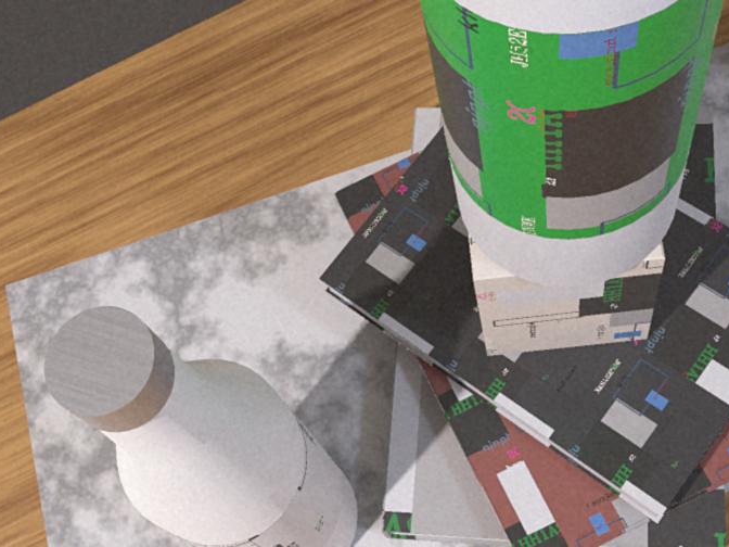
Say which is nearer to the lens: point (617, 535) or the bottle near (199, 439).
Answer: The bottle near (199, 439)
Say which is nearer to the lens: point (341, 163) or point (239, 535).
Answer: Point (239, 535)
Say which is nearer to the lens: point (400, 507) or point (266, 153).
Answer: Point (400, 507)
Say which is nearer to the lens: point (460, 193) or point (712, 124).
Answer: Point (460, 193)
